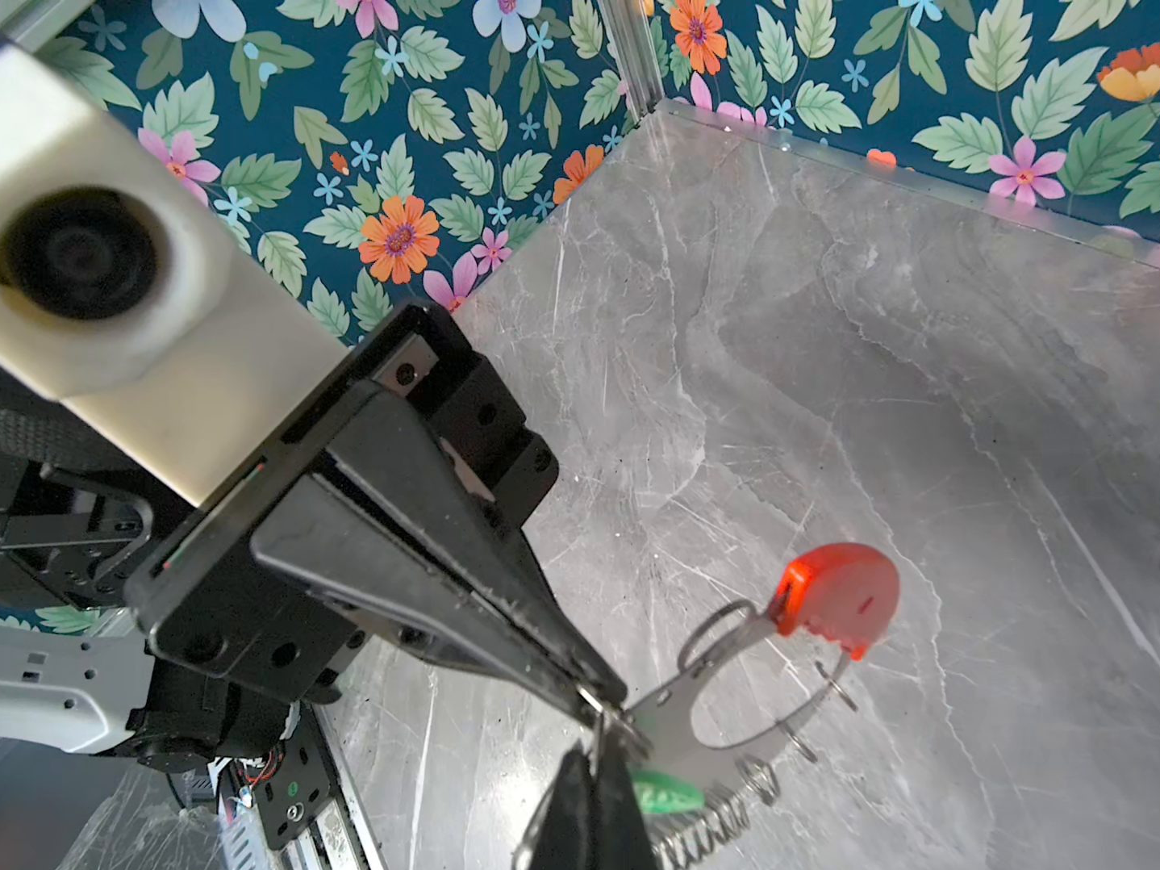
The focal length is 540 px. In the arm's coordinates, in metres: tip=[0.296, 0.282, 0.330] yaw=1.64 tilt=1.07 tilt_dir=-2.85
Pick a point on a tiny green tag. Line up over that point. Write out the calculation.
Tiny green tag: at (668, 795)
Going straight down, the gripper lands at: (767, 816)
Error right in the picture ≈ 0.009 m (measured in the arm's xy plane; from this camera angle, the point appears left of the landing spot)
Error up in the picture ≈ -0.002 m
Picture right, in the arm's axes = (cos(yaw), sin(yaw)) = (cos(1.64), sin(1.64)) = (-0.069, 0.998)
Picture up, in the arm's axes = (-sin(yaw), cos(yaw)) = (-0.998, -0.069)
Move = error right · picture right + error up · picture up = 0.009 · (-0.069, 0.998) + (-0.002) · (-0.998, -0.069) = (0.001, 0.009) m
Target = tip + move = (0.296, 0.282) + (0.001, 0.009) = (0.297, 0.291) m
Length of the move = √(0.001² + 0.009²) = 0.009 m
Lined up to begin with (within 0.02 m)? 0.009 < 0.02, so yes
